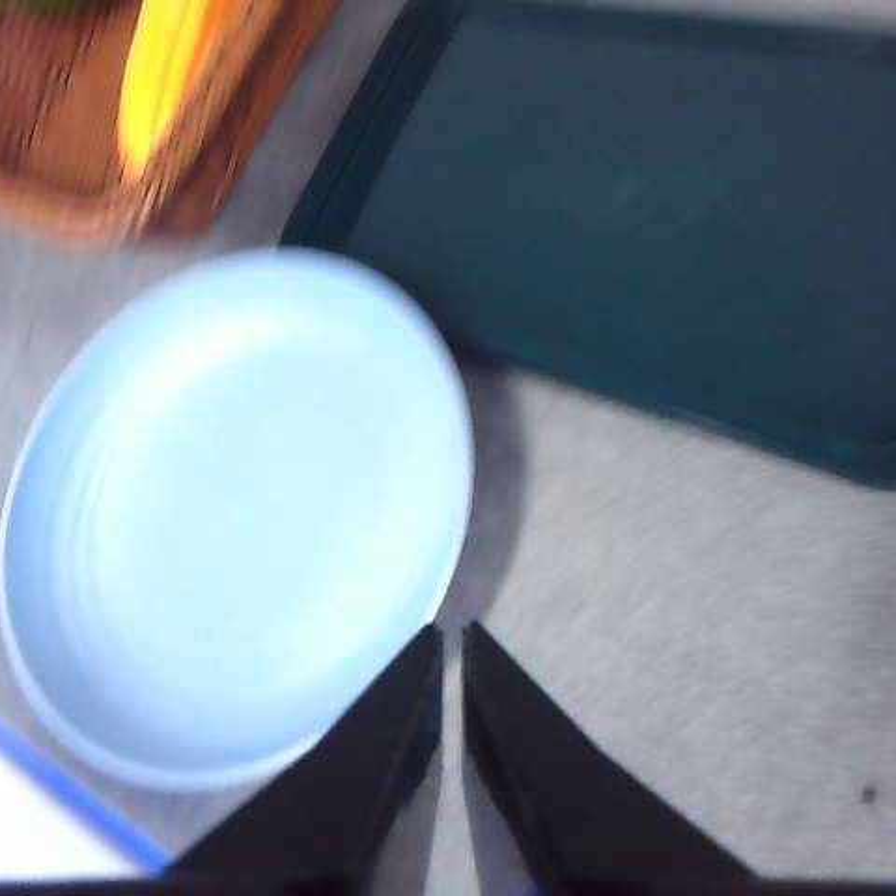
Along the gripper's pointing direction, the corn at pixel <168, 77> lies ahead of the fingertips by 27cm.
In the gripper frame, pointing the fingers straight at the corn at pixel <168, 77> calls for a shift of 11cm to the left and 9cm up.
